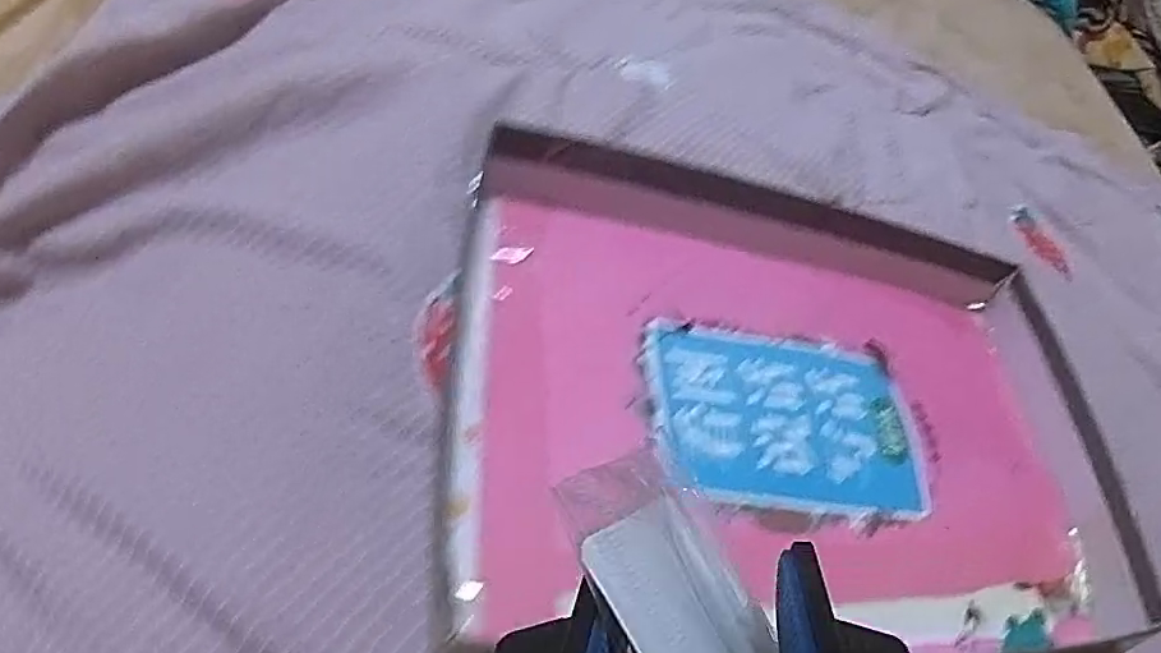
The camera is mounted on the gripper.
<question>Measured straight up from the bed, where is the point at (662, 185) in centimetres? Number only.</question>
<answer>1.6</answer>
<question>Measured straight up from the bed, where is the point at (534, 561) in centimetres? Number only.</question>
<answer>0.0</answer>
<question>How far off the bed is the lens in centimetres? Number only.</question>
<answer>23.0</answer>
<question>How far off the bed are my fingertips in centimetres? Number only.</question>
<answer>11.6</answer>
